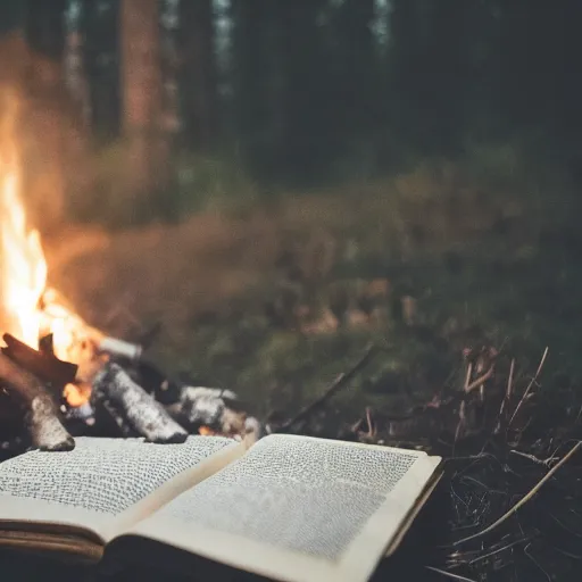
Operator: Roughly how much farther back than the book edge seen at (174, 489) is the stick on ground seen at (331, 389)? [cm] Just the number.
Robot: 25.8
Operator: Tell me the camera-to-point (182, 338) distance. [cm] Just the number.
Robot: 126.0
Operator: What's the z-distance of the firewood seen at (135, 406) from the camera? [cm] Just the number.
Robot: 113.6
